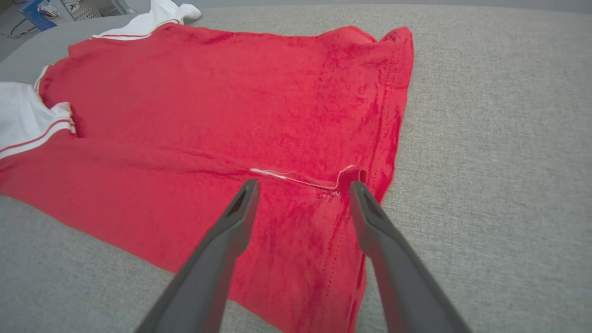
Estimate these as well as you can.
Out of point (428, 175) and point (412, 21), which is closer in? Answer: point (428, 175)
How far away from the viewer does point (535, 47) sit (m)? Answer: 0.196
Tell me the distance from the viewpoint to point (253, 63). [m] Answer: 0.234
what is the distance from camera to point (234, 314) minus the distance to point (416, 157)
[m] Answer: -0.021
